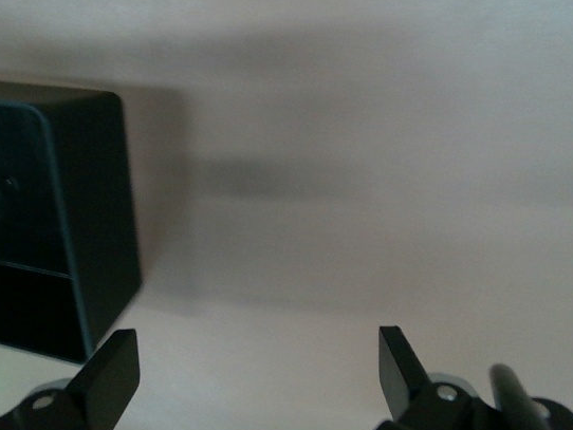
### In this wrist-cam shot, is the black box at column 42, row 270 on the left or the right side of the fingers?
left

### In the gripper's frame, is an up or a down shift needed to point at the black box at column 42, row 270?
down

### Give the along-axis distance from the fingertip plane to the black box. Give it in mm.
roughly 277 millimeters

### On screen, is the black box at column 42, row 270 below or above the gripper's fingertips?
above

